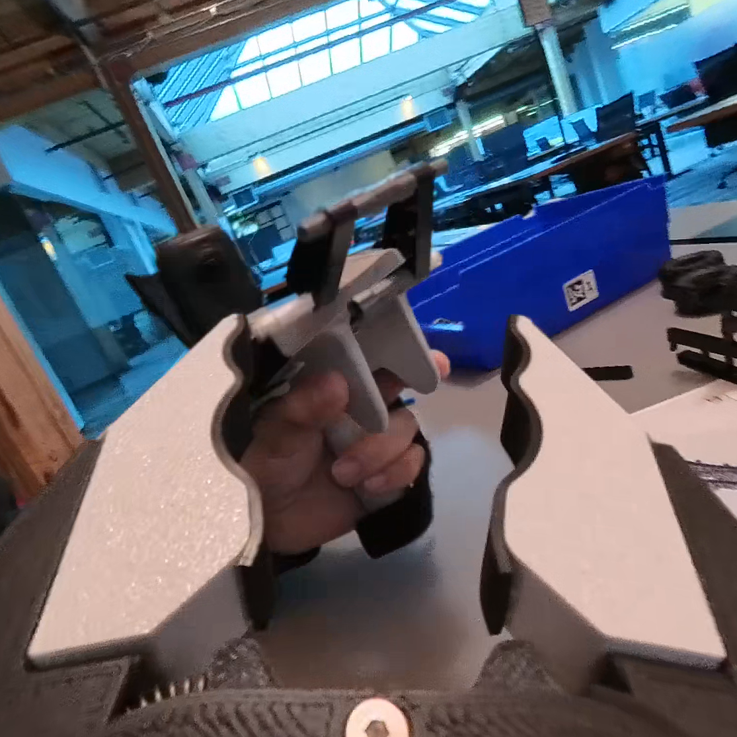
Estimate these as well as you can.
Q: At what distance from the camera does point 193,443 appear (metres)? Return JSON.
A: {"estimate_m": 0.089}
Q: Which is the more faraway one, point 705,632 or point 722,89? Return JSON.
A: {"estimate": "point 722,89"}
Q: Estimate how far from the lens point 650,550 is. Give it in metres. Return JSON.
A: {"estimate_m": 0.071}
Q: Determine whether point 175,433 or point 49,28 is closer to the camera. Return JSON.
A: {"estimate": "point 175,433"}
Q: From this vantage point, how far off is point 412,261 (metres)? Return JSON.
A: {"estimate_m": 0.171}
